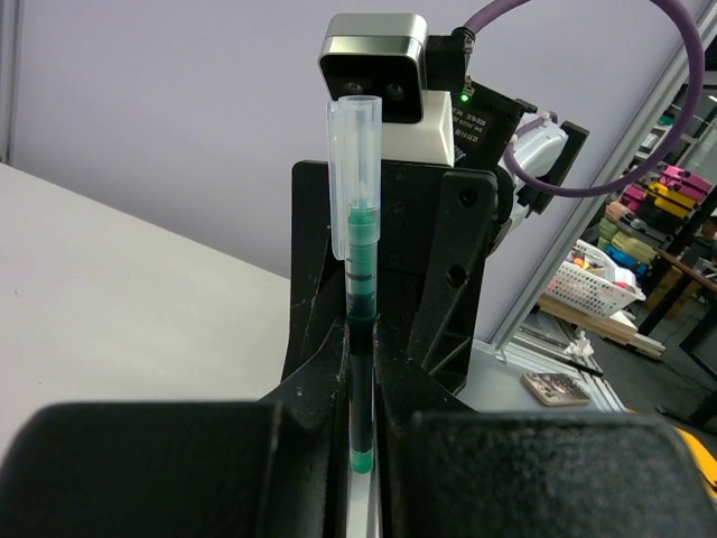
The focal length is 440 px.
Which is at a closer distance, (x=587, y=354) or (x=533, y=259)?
(x=533, y=259)

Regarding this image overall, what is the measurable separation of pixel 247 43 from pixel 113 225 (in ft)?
1.221

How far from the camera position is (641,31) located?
66.9 cm

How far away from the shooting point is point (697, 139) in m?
4.972

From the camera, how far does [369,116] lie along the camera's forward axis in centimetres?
10.9

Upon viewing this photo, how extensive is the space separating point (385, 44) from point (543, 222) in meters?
0.711

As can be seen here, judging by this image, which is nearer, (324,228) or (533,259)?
(324,228)

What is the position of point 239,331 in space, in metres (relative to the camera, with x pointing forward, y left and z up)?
(0.628, 0.180, -0.086)

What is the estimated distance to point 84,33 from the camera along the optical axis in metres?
0.719

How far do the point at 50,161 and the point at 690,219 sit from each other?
4.984 m

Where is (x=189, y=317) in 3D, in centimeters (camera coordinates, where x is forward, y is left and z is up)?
(60.8, 24.3, -6.5)

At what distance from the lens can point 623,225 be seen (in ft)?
16.519

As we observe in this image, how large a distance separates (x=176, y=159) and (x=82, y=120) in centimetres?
17.6

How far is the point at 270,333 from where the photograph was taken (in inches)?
25.66

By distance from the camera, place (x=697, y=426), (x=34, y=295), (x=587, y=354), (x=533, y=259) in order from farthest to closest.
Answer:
(x=697, y=426), (x=587, y=354), (x=533, y=259), (x=34, y=295)

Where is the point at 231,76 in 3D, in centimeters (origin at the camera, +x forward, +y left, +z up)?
(73.3, 22.4, 32.6)

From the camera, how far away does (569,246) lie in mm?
806

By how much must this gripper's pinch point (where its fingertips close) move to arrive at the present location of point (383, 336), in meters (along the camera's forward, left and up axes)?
(-0.028, -0.007, 0.000)

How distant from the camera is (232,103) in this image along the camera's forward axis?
0.751m

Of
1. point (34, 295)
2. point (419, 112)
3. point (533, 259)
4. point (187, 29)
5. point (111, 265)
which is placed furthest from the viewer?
point (533, 259)

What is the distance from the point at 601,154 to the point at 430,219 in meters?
0.691

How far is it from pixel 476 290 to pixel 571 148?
14.87 inches

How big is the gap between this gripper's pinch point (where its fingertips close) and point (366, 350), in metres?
0.038

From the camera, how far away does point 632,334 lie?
44.98 inches

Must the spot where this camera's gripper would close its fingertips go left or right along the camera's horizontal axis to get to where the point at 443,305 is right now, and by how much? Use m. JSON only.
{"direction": "right", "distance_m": 0.033}

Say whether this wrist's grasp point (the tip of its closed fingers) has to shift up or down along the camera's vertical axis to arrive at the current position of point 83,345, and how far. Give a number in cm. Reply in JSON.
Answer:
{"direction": "down", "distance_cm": 6.6}

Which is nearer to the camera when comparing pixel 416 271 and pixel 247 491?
pixel 247 491
